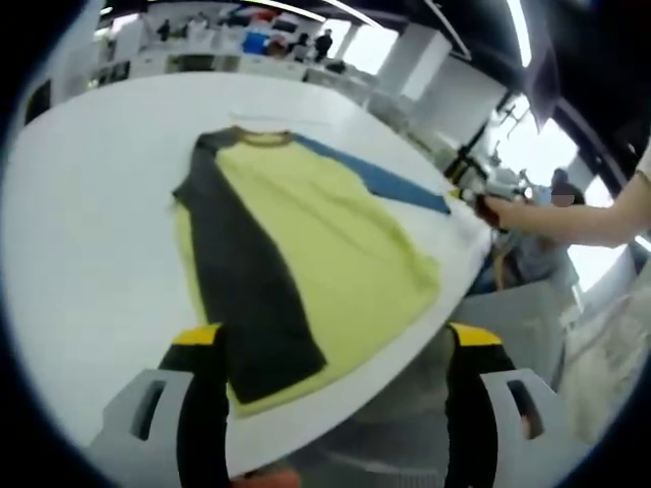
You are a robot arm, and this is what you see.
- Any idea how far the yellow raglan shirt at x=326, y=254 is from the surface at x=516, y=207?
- 43.3 centimeters.
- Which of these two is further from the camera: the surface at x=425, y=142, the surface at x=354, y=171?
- The surface at x=425, y=142.
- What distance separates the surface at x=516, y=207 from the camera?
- 35.2 centimeters.
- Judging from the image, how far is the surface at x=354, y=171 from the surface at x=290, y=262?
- 28.1 centimeters.
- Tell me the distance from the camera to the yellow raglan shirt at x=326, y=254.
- 26.7 centimeters.
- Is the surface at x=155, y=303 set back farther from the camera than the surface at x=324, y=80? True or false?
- False.
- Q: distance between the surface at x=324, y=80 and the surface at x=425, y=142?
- 355.4 centimeters.
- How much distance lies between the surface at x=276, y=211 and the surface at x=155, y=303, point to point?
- 18.7 centimeters.
